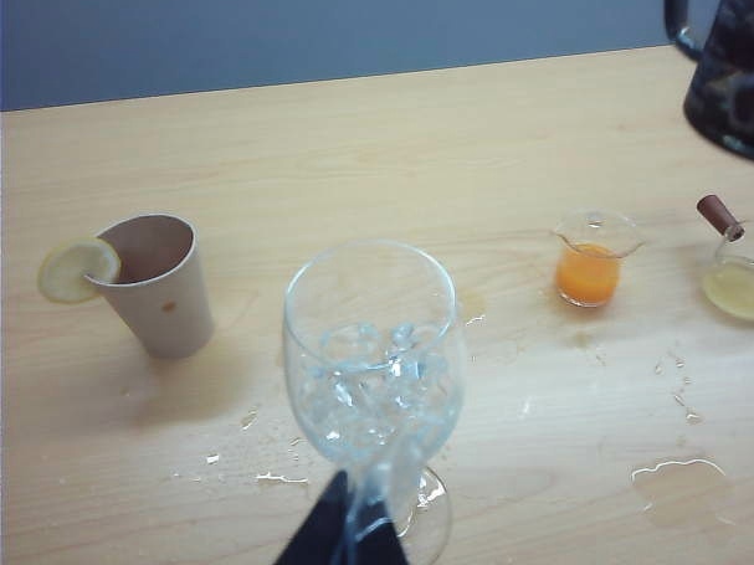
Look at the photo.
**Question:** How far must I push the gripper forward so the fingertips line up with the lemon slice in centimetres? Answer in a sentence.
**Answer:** The remaining forward travel before the fingers are even with the lemon slice is 25.7 centimetres.

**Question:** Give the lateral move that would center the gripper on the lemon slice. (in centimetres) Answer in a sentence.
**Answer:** The off-center distance of the lemon slice from the gripper centerline is 20.8 centimetres to the left.

